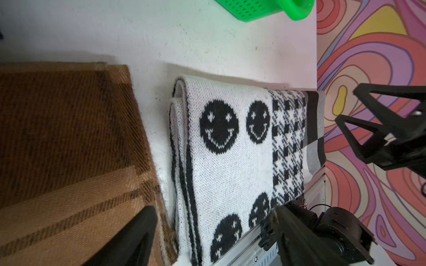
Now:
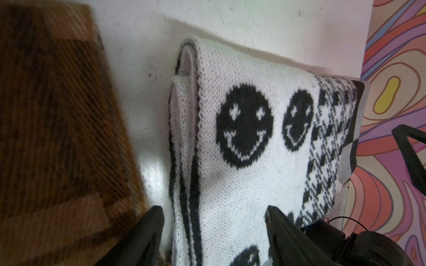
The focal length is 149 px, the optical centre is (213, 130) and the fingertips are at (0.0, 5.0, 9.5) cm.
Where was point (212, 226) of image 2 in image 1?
[202, 194]
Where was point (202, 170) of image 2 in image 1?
[193, 154]
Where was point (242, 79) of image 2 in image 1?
[214, 96]
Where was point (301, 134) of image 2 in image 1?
[263, 131]
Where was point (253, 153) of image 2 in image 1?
[226, 144]
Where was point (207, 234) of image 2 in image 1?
[199, 199]
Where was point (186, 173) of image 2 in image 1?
[183, 158]
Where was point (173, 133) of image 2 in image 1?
[173, 134]
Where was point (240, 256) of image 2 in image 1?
[225, 220]
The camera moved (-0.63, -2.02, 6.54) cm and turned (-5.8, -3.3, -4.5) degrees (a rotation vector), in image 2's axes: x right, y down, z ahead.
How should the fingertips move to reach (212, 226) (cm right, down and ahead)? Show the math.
Match in image 1: (202, 194)
Lens distortion: small
Corrected for the turn = (202, 194) rotated by (5.8, 3.3, 4.5) degrees = (207, 176)
Shift in y = 176 - 226 = -50 px
Pixels from centre = 176 - 130 = 46 px
Depth = (focal length * move down - pixels from centre * move ahead) / shift = (149 * (-2.02) - 46 * 6.54) / (-50) = (-300.98 - 300.84) / (-50) = -601.82 / (-50) = 12.0 cm
Right of the camera: about 0.0 cm
Down from the camera: about 7.2 cm
From the fingertips = (right, down, depth) - fingertips = (0.0, 7.2, 12.0) - (0.0, 5.0, 9.5) = (0.0, 2.2, 2.5) cm
Is that point where the fingertips would close? no
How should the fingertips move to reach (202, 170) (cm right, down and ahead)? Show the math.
Match in image 1: (193, 154)
Lens distortion: small
Corrected for the turn = (193, 154) rotated by (5.8, 3.3, 4.5) degrees = (201, 137)
Shift in y = 137 - 170 = -33 px
Pixels from centre = 137 - 130 = 7 px
Depth = (focal length * move down - pixels from centre * move ahead) / shift = (149 * (-2.02) - 7 * 6.54) / (-33) = (-300.98 - 45.78) / (-33) = -346.76 / (-33) = 10.5 cm
Right of the camera: about -0.8 cm
Down from the camera: about 2.6 cm
From the fingertips = (right, down, depth) - fingertips = (-0.8, 2.6, 10.5) - (0.0, 5.0, 9.5) = (-0.8, -2.4, 1.0) cm
Is that point where the fingertips would close? no
